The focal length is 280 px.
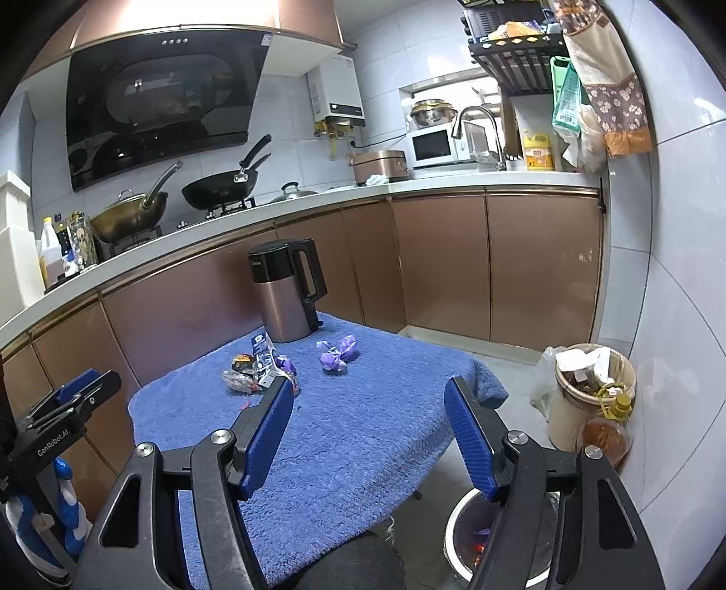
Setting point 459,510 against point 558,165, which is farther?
point 558,165

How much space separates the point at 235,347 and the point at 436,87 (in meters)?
1.870

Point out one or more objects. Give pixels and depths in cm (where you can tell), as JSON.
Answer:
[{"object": "oil bottle", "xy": [605, 435]}, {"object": "round metal bin", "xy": [453, 544]}, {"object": "dark-clothed knee", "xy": [345, 562]}, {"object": "full beige bucket", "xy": [584, 399], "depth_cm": 52.3}]

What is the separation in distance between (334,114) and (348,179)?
469mm

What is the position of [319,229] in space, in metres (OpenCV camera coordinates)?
(-0.174, -0.280, 0.952)

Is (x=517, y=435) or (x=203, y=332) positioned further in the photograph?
(x=203, y=332)

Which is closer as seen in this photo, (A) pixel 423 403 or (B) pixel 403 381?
(A) pixel 423 403

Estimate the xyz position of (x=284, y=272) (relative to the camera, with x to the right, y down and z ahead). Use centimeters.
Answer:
(-20.1, -8.7, 64.4)

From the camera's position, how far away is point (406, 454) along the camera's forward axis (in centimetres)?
33.9

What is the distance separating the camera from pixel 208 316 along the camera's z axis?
68.8cm

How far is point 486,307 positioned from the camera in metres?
1.121

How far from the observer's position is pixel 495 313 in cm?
110.3

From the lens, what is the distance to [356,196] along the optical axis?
3.441ft

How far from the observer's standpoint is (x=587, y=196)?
2.200 ft

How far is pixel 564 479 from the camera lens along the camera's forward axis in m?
0.055

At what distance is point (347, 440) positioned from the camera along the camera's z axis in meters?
0.367

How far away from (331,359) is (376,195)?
34.12 inches

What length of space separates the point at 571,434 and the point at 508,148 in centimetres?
136.6
